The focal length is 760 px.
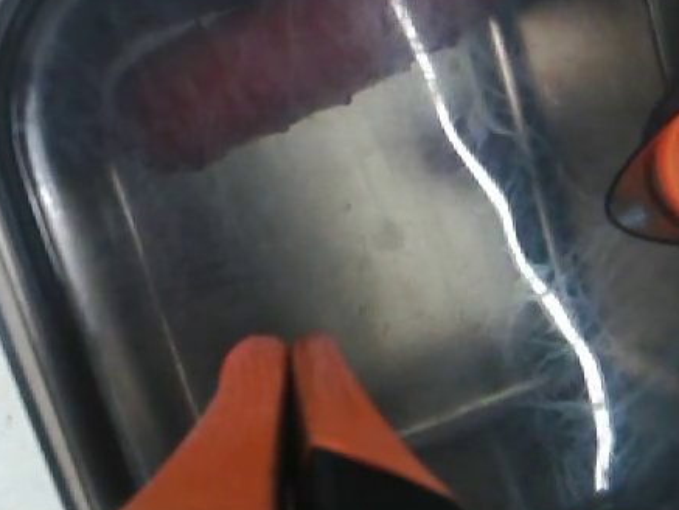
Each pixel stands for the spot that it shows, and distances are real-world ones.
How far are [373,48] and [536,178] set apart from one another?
5.0 centimetres

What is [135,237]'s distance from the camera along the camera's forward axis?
17.4 centimetres

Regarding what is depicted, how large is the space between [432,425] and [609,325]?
0.160 feet

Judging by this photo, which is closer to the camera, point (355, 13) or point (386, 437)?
point (386, 437)

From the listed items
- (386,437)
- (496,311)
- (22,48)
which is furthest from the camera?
(496,311)

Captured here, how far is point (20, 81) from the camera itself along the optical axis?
16.4cm

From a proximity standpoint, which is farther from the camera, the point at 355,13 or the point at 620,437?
the point at 620,437

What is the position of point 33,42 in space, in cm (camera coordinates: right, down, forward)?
(-6.8, -4.7, 16.3)

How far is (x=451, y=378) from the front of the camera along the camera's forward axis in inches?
7.50

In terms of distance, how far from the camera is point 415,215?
183mm

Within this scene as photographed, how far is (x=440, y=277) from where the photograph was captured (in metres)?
0.19

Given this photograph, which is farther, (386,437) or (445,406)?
(445,406)

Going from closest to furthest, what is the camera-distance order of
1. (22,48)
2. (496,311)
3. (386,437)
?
1. (386,437)
2. (22,48)
3. (496,311)

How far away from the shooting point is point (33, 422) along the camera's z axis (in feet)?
0.57

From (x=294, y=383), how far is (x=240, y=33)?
9.7 centimetres

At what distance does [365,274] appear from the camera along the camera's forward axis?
184 millimetres

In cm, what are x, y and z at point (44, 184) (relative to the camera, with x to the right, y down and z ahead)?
(-6.7, -1.6, 16.8)

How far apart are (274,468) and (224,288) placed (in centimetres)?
9.7

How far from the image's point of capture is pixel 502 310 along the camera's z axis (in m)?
0.19

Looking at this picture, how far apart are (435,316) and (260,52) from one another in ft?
0.25

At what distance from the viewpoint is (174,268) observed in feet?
0.58

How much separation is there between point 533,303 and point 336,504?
125 millimetres

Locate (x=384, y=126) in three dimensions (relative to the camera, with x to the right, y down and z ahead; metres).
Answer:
(0.011, -0.030, 0.179)
